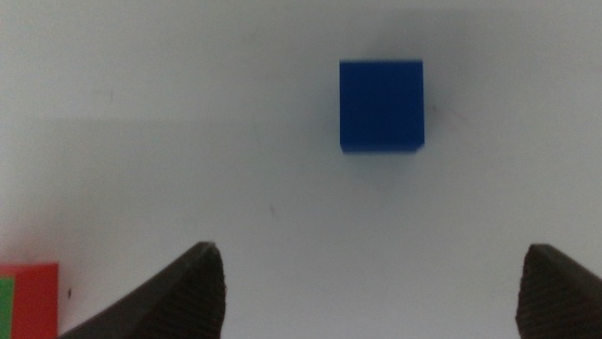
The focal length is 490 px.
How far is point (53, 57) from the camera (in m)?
0.363
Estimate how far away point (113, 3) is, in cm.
36.6
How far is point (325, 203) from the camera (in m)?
0.339
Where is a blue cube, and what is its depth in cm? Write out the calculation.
Location: (382, 105)
Edges: (340, 106), (422, 106)
Size in pixels = 422 - 340 = 82 px
Physical size: about 4.9 cm
Depth = focal length * physical size / size in pixels = 490 * 4.9 / 82 = 29.3 cm
